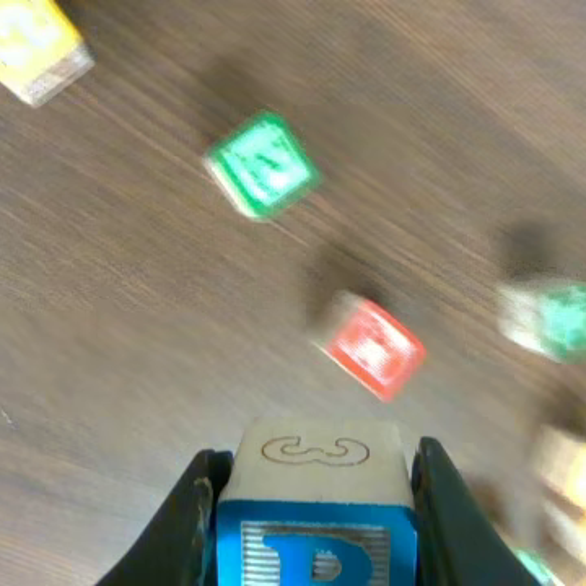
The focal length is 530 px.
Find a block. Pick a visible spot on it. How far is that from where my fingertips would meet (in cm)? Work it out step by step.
Where the fingertips would meet: at (302, 481), depth ≈ 9.5 cm
Block: at (314, 511), depth ≈ 7.7 cm
Ahead = object depth - fingertip depth = 7.7 - 9.5 = -1.8 cm
Right of the fingertips ≈ 0.2 cm
Down from the fingertips ≈ -0.2 cm
Straight-line distance = √(ahead² + right² + down²) = √((-1.8)² + 0.2² + (-0.2)²) = 1.8 cm
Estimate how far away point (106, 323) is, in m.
0.224
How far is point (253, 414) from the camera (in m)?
0.245
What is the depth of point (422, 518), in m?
0.080
